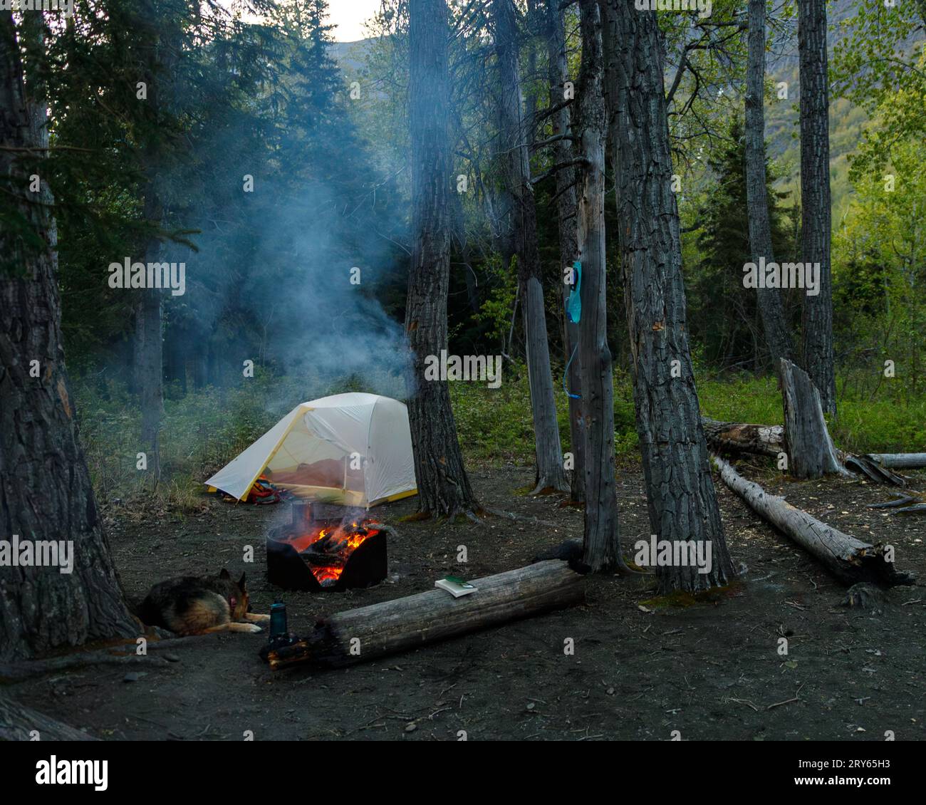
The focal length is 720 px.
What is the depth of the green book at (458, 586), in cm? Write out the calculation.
Edge pixels: (435, 581), (474, 592)
Actual size ≈ 31.8 cm
Apparent size = sqrt((474 - 435)^2 + (592 - 581)^2) = 41 px
Depth = focal length * actual size / apparent size = 720 * 31.8 / 41 = 558.4 cm
